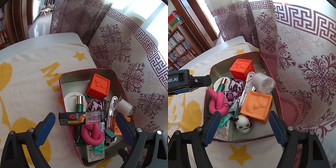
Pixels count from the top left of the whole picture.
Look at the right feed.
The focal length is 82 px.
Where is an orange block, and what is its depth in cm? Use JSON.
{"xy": [257, 105], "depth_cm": 15.8}
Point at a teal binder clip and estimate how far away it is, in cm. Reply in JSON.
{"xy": [234, 113], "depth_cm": 17.3}
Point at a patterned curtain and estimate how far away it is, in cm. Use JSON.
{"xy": [312, 66], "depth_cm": 13.6}
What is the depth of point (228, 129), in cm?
15.8
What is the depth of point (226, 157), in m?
0.160
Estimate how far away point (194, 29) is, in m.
0.924
